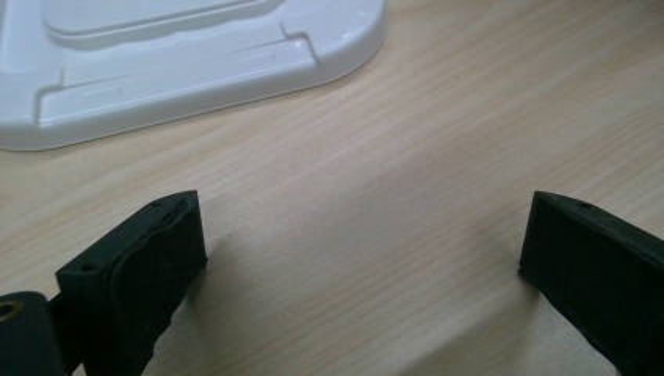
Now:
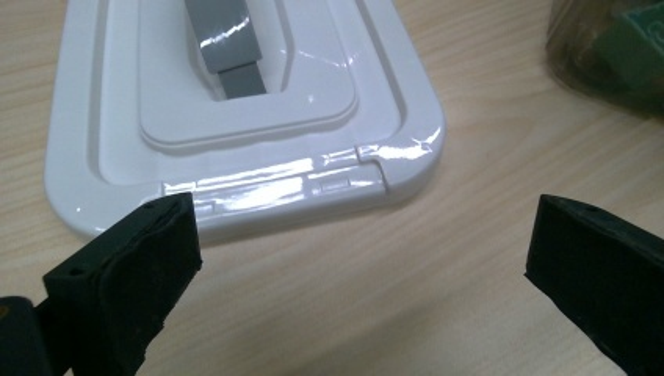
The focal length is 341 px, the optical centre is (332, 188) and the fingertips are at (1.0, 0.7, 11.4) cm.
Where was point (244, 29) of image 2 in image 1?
out of view
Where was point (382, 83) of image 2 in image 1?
out of view
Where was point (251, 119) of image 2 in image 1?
[165, 7]
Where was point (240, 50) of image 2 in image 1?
out of view
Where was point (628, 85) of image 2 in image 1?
out of view
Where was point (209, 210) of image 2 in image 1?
[114, 96]
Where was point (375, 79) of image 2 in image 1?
out of view
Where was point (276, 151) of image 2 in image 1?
[195, 39]
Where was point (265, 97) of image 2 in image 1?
out of view
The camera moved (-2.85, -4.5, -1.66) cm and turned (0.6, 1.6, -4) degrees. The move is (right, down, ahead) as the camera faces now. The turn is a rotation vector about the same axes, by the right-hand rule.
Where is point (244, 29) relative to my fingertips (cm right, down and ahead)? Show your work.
Match in image 1: out of view, so can't triangulate
Depth by eye ≈ 14.5 cm
Right of the camera = (x - centre x) * depth / focal length = (244 - 332) * 14.5 / 341 = -3.7 cm
Down from the camera = (y - centre y) * depth / focal length = (29 - 188) * 14.5 / 341 = -6.8 cm
Offset = (right, down, depth) - fingertips = (-3.7, -6.8, 14.5) - (1.0, 0.7, 11.4) = (-4.7, -7.5, 3.1) cm
Between the fingers? no
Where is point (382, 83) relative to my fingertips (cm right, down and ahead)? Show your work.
Match in image 1: out of view, so can't triangulate
Depth by eye ≈ 16.7 cm
Right of the camera = (x - centre x) * depth / focal length = (382 - 332) * 16.7 / 341 = 2.4 cm
Down from the camera = (y - centre y) * depth / focal length = (83 - 188) * 16.7 / 341 = -5.1 cm
Offset = (right, down, depth) - fingertips = (2.4, -5.1, 16.7) - (1.0, 0.7, 11.4) = (1.4, -5.8, 5.3) cm
Between the fingers? no
